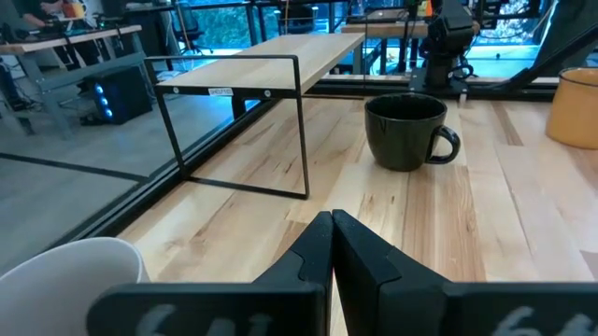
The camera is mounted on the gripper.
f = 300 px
From the camera's view, to reach the black mug located at (x=402, y=135), which way must the yellow mug located at (x=572, y=125) travel horizontally? Answer: left
Which direction, right or left, would a robot push the handle located at (x=443, y=132) to get it to the yellow mug located at (x=572, y=125)? Answer: right
Is the black mug located at (x=402, y=135) too wide for the jaws at an opening of 46 millimetres? Answer: yes
